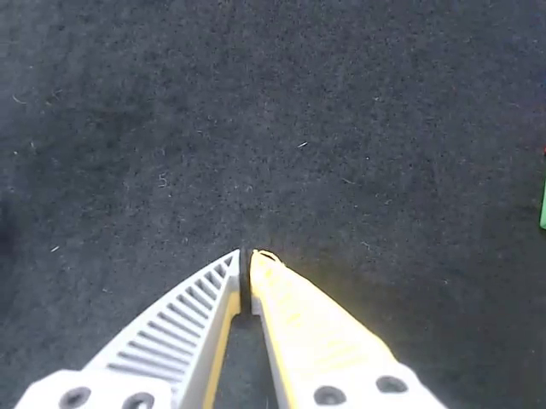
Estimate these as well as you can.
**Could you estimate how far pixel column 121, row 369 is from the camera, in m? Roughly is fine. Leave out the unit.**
0.08

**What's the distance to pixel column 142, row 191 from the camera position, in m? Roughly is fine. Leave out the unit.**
0.17

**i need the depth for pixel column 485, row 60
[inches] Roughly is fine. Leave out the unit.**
7

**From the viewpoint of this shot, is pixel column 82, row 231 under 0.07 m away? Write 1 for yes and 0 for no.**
0

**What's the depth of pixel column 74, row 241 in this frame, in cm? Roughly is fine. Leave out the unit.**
16

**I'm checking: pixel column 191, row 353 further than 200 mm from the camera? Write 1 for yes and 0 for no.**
0

